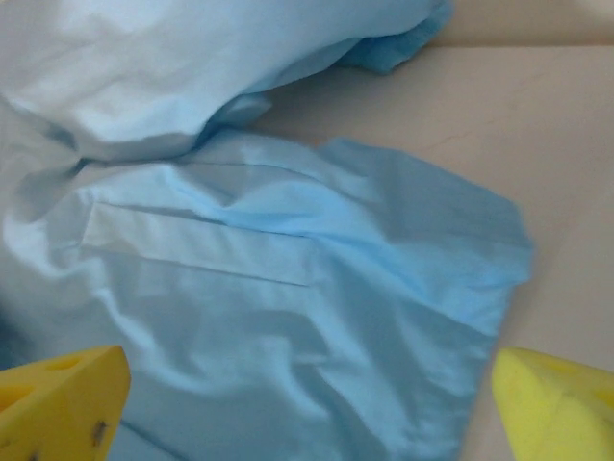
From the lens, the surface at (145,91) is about 10.2 inches away.
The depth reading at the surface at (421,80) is 13.5 inches.
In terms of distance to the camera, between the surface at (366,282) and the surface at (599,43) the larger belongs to the surface at (599,43).
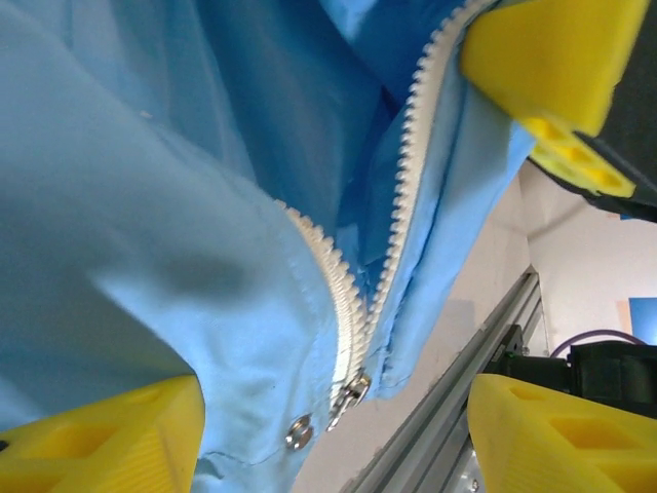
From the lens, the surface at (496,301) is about 18.4 inches away.
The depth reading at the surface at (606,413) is 2.8 inches.
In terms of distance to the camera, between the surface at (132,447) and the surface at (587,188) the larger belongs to the surface at (587,188).
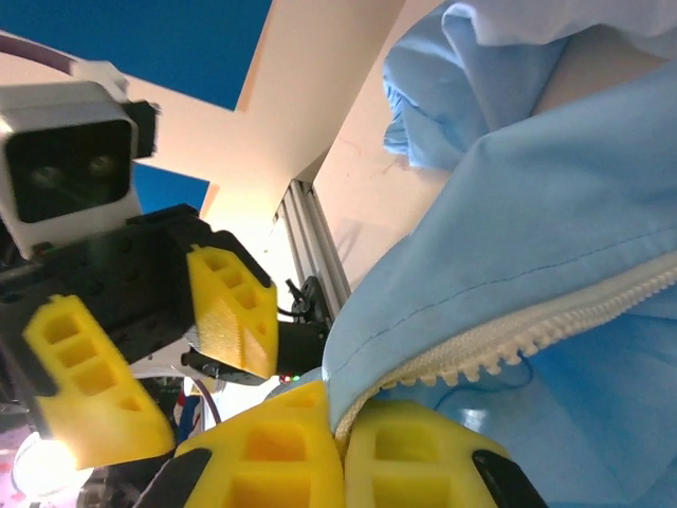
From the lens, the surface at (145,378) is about 15.8 inches away.
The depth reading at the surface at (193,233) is 7.6 inches.
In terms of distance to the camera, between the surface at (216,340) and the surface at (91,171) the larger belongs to the surface at (216,340).
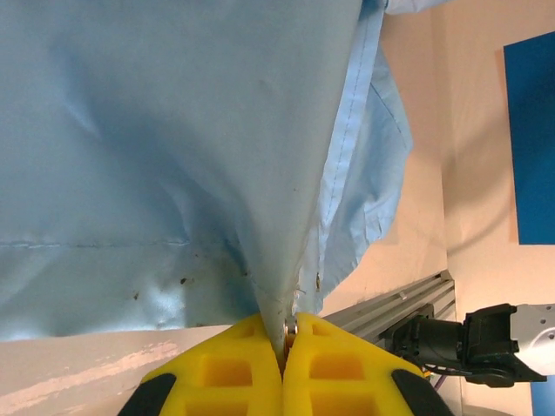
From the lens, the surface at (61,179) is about 5.2 inches away.
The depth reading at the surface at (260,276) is 3.5 inches.
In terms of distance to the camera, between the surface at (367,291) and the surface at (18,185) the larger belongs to the surface at (367,291).
